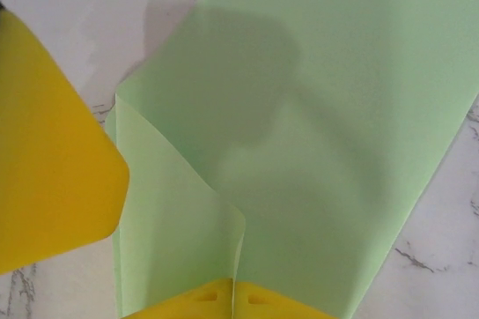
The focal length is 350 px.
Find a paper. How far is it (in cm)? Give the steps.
Position in the image: (314, 86)
Opposite edges: (117, 128), (453, 137)
Apparent size = √((453 - 117)² + (137 - 128)²) = 336 px
Real size ≈ 10.5 cm
Depth = focal length · real size / apparent size = 350 · 10.5 / 336 = 10.9 cm
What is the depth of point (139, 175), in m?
0.110
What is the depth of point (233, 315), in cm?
7.1
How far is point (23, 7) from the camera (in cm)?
14.2
